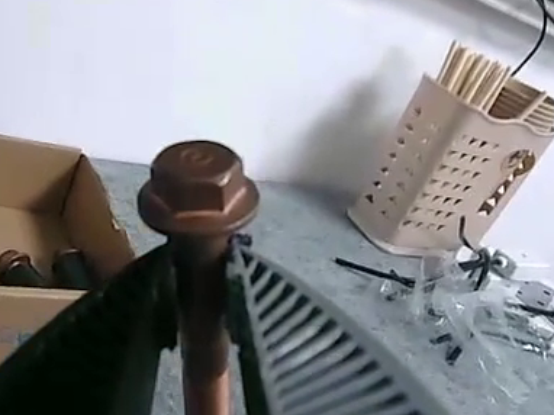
I'm trying to figure out how much farther back the spot at (273, 119) is than the bolt at (197, 295). Any idea (cm)? Answer in JSON.
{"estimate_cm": 51.7}
I'm trying to figure out how much farther back the spot at (158, 276) is than the spot at (32, 376). Any idea (cm)? Answer in JSON.
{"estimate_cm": 2.2}
I'm trying to figure out how much farther back the spot at (354, 100) is than the spot at (276, 370). Any idea (cm)? Answer in JSON.
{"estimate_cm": 58.4}
I'm trying to figure out how much farther back the spot at (547, 180) is than the spot at (209, 301). Any idea (cm)? Answer in JSON.
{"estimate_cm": 77.7}
